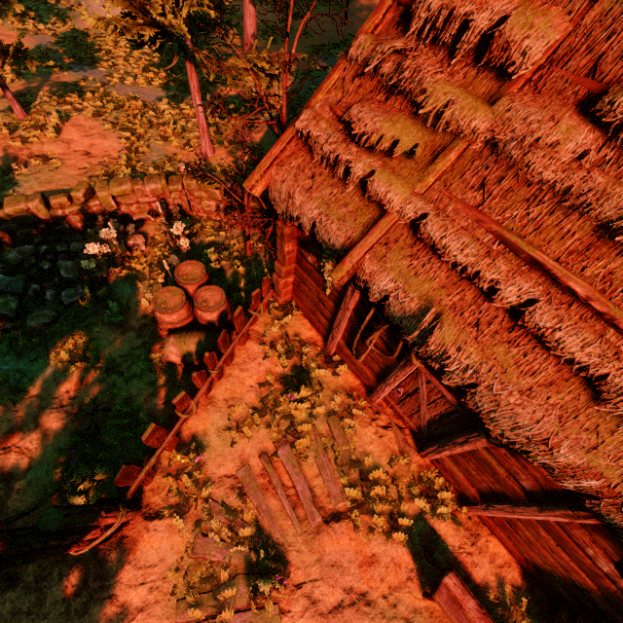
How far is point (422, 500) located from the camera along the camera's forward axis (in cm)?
577

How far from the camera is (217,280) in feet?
25.4

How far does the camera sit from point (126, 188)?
7.49 m

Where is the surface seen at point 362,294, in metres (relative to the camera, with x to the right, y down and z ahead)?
(0.84, -0.28, 5.13)

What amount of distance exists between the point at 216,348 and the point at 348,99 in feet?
15.6

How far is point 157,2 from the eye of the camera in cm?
602

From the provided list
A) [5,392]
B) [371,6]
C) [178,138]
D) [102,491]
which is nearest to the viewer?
[102,491]

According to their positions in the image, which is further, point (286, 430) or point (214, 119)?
point (214, 119)

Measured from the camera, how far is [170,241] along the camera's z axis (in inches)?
303

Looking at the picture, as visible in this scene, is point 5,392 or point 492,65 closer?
point 492,65

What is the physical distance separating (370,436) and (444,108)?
217 inches

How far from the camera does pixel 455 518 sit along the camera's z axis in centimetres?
570

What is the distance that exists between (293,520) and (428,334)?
4.15 metres

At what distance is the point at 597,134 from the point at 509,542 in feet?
20.4

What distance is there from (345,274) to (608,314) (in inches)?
103

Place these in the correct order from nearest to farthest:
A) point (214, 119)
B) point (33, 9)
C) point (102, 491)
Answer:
point (102, 491) < point (214, 119) < point (33, 9)

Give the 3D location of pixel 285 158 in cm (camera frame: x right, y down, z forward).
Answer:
(-39, -229, 466)

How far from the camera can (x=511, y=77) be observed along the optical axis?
3.35 metres

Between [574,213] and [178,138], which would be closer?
[574,213]

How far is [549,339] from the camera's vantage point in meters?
3.06

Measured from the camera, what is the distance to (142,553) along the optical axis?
496 cm

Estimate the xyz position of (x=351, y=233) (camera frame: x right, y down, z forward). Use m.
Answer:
(0.53, -1.03, 4.08)

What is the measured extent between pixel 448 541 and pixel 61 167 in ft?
44.5
